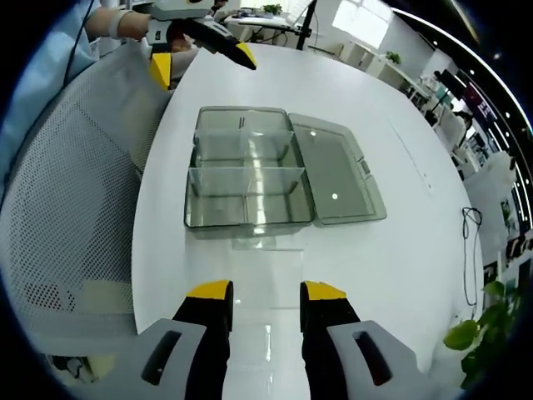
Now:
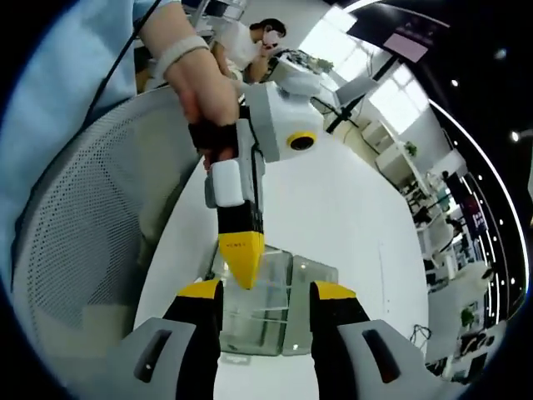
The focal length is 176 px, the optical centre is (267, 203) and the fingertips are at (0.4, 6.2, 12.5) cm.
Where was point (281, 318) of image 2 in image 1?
[303, 183]
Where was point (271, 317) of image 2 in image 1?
[291, 186]
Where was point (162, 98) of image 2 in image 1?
[124, 52]
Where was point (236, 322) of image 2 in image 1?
[251, 205]
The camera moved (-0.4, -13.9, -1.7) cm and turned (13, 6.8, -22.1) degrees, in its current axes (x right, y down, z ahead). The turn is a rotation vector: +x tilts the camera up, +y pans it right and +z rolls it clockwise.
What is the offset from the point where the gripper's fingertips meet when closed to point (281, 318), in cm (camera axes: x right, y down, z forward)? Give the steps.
Same point in image 1: (303, 183)
Lens distortion: too large to triangulate
Estimated depth ≈ 21.0 cm
Right of the camera ≈ 2.1 cm
Down from the camera ≈ 16.3 cm
Offset = (right, down, depth) - fingertips = (2.1, 16.3, 21.0) - (0.4, 6.2, 12.5) = (1.7, 10.1, 8.5) cm
Would closing now pinch that exact spot? no
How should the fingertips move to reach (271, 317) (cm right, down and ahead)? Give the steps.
Same point in image 1: (291, 186)
Lens distortion: too large to triangulate
Estimated depth ≈ 22.7 cm
Right of the camera ≈ 0.7 cm
Down from the camera ≈ 17.2 cm
Offset = (right, down, depth) - fingertips = (0.7, 17.2, 22.7) - (0.4, 6.2, 12.5) = (0.3, 11.0, 10.2) cm
Would closing now pinch that exact spot? no
